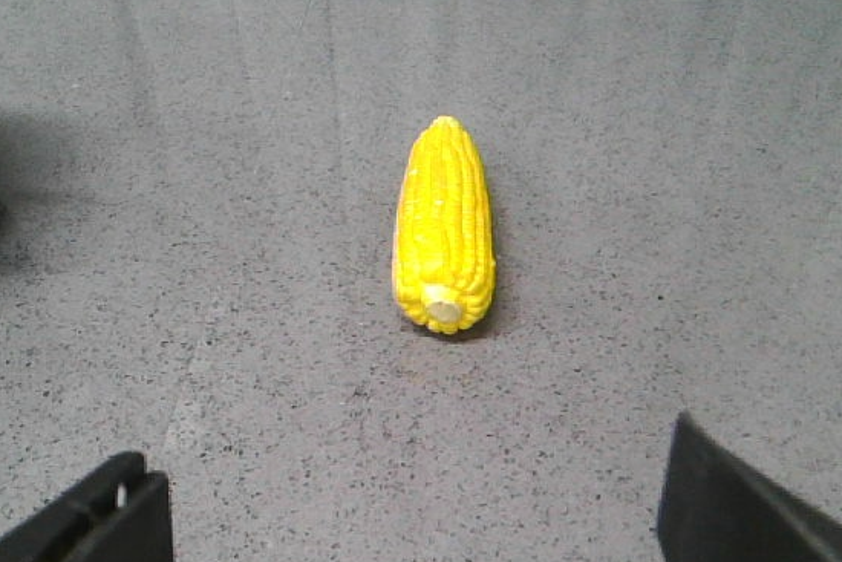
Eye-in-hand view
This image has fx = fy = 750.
The corn, relative to the gripper: left side or right side? right
What's the camera's distance to the corn, in mm? approximately 353 millimeters
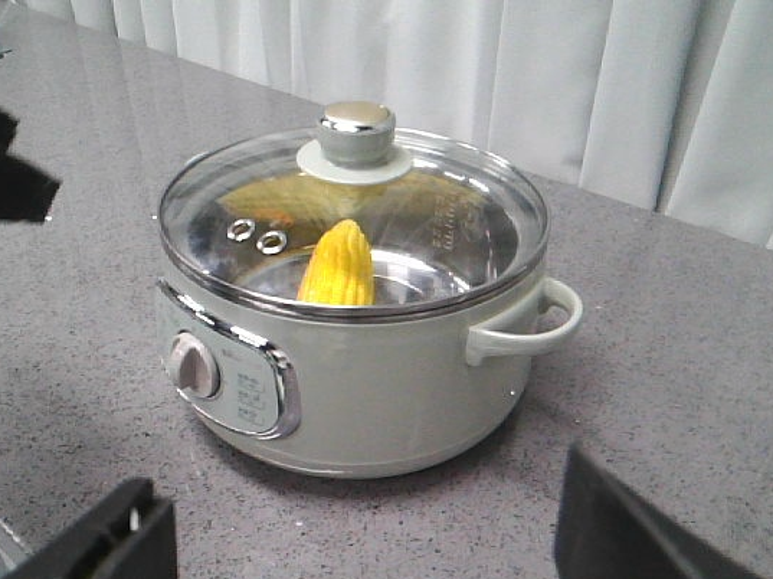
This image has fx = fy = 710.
The corn near (338, 274), relative to the gripper: left side or right side? left
What's the camera's distance to the corn near (338, 274), in mm? approximately 458 millimeters
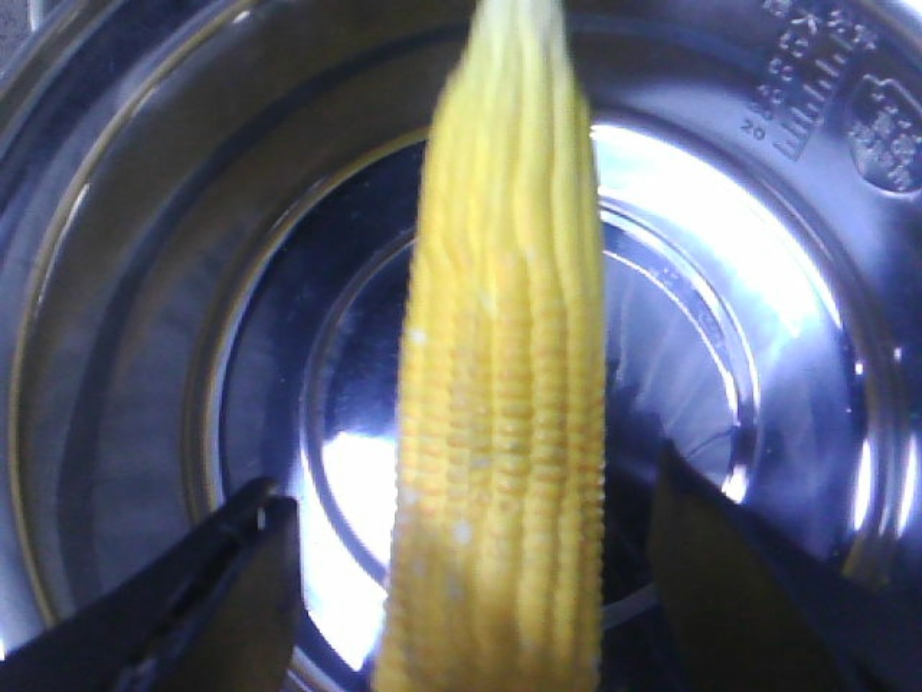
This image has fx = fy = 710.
What's the camera's distance to the corn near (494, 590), in mm? approximately 99 millimeters
